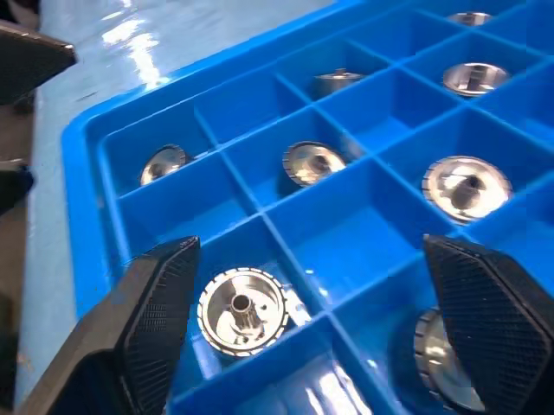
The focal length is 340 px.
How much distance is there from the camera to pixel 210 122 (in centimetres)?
20.6

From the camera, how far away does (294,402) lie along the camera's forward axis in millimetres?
129

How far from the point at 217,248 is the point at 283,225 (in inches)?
1.26

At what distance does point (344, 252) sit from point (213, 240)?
6.5 cm

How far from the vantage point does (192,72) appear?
0.187 metres

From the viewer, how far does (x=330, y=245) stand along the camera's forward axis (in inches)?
6.77

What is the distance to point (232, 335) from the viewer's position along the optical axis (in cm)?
13.3

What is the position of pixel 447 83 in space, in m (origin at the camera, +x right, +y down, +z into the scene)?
(0.099, -0.071, 0.193)

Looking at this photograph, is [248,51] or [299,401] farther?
[248,51]

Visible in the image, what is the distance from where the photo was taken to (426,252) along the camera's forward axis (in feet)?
0.327

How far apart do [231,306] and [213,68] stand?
13.0 centimetres

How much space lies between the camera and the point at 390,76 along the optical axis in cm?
19.4

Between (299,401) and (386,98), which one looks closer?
(299,401)

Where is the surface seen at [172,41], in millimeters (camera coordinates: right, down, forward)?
(-101, -169, 346)

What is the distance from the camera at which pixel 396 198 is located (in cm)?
15.9

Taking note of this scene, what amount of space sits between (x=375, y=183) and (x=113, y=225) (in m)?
0.122

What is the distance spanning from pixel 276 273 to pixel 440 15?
7.45 inches

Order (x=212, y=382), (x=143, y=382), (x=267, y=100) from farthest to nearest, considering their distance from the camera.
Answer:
1. (x=267, y=100)
2. (x=212, y=382)
3. (x=143, y=382)

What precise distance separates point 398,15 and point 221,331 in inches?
8.55

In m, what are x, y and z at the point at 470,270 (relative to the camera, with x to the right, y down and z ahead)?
(0.046, 0.015, 0.080)

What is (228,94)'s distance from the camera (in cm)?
20.2

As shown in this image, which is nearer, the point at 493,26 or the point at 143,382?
the point at 143,382

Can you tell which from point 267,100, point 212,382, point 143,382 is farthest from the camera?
point 267,100
